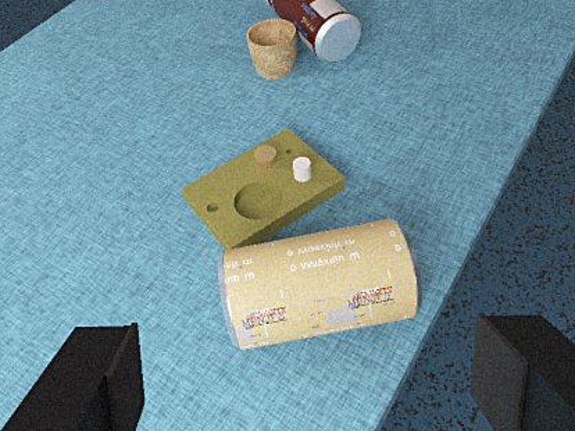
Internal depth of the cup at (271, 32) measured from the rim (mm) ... 38 mm
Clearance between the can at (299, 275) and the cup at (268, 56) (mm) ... 233 mm
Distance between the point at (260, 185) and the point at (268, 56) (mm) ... 154 mm
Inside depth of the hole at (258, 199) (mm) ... 9 mm
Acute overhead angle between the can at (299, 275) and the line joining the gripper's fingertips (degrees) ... 7°
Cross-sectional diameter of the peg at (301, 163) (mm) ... 14 mm
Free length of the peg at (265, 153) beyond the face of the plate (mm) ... 8 mm
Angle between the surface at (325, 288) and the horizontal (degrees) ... 38°
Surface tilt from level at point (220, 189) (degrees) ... 0°
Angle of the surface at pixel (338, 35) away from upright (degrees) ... 0°
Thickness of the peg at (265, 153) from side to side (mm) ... 19 mm
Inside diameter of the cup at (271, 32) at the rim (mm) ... 46 mm
